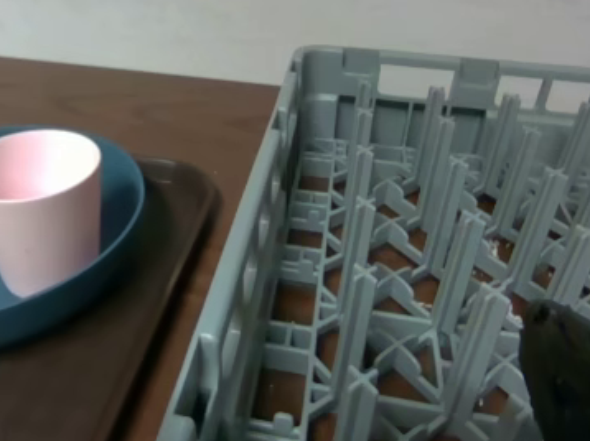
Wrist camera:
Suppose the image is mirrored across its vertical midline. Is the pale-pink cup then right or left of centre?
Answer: Right
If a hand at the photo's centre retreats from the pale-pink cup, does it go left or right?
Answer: Right
